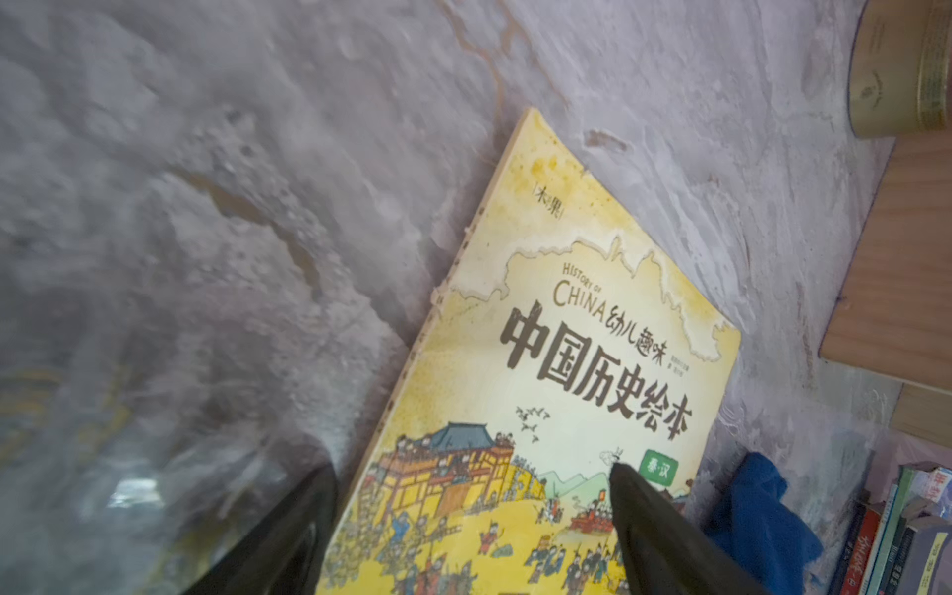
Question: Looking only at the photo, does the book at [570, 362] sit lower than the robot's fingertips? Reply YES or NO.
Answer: NO

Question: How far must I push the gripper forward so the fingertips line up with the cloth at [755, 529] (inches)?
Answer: 2.5 in

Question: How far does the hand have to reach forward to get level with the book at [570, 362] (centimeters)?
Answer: 4.6 cm

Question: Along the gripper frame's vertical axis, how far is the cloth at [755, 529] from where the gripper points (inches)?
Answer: 5.4 in down

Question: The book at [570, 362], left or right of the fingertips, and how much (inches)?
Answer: 1.6 in to the right

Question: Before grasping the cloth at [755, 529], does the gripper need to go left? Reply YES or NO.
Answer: NO

